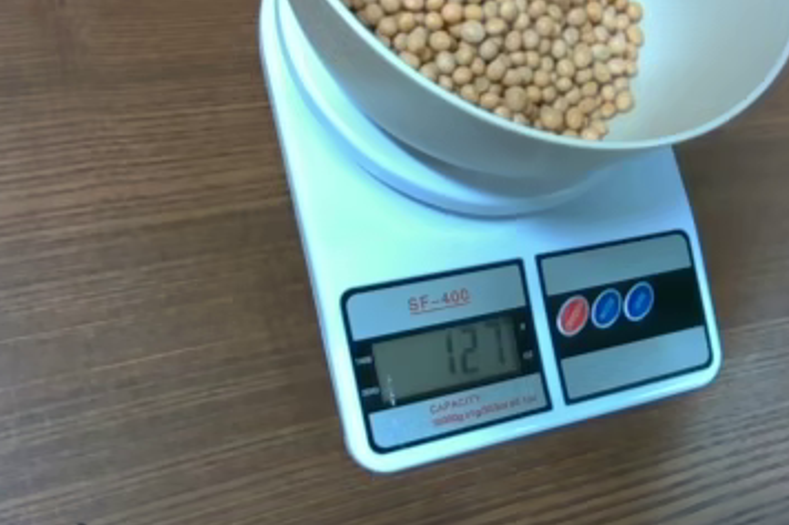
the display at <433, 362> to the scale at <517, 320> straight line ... 0.03 meters
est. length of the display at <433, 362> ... 0.05 meters
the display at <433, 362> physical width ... 0.02 meters
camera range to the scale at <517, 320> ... 0.26 meters
